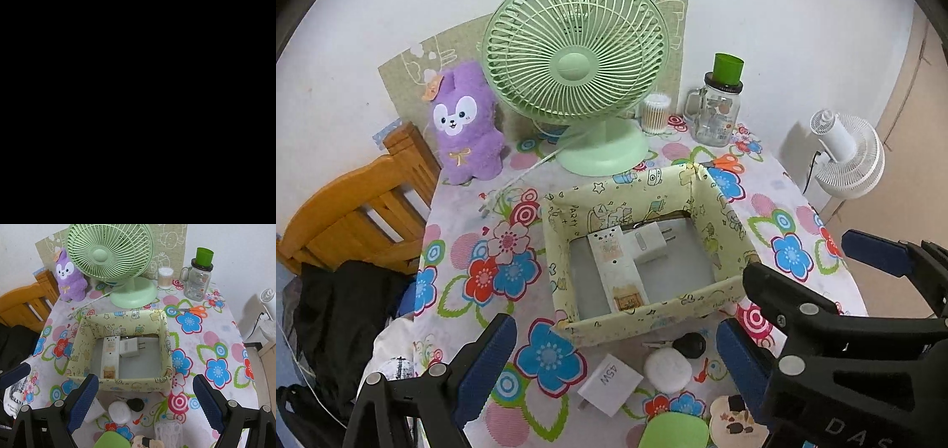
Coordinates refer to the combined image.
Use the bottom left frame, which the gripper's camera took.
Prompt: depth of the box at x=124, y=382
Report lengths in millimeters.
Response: Somewhere near 205 mm.

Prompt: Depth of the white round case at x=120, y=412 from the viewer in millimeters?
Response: Close to 246 mm.

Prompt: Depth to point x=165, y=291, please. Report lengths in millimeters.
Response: I'd estimate 465 mm.

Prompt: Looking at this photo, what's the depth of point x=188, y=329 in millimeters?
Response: Roughly 367 mm from the viewpoint.

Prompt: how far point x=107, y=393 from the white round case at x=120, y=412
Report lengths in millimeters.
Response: The distance is about 60 mm.

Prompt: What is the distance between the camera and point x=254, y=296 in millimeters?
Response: Roughly 521 mm from the viewpoint.

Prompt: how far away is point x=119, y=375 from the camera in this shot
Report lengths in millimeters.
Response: About 301 mm.

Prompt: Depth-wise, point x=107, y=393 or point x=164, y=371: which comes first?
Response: I'd say point x=164, y=371.

